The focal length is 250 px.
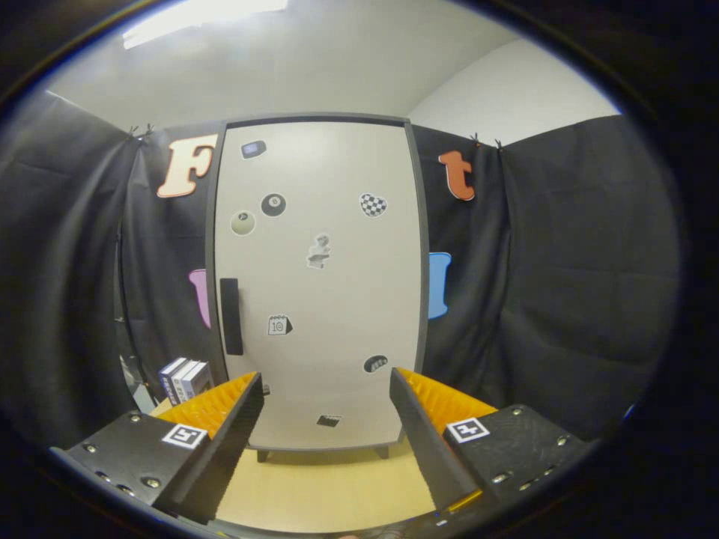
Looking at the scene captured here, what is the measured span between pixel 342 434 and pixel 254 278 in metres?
0.44

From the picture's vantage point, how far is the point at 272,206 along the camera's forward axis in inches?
15.17

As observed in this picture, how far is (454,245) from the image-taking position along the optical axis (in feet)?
3.27

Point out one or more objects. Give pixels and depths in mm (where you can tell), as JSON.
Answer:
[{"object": "dark vertical handle", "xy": [231, 316], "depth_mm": 349}, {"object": "small box", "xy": [188, 380], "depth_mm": 528}, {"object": "pale wooden table", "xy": [322, 486]}, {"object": "cabinet", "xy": [318, 285], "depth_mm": 405}]

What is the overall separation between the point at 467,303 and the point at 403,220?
0.77 m

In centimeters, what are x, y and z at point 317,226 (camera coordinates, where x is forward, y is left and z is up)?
(40.0, 6.8, 8.3)

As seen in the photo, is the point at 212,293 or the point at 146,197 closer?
the point at 212,293

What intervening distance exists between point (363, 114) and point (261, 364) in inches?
23.71

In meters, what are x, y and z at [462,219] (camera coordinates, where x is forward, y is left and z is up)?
(1.000, -0.459, 0.252)

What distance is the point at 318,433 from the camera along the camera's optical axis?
0.43 metres

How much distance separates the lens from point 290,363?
1.322ft

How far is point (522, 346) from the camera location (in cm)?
93.8

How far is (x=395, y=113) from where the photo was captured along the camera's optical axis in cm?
204.3

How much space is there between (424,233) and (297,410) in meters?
0.47

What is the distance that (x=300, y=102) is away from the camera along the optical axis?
1726 mm

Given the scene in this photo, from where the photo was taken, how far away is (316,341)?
0.41 metres

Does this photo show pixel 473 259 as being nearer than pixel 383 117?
No

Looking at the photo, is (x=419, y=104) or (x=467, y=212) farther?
(x=419, y=104)
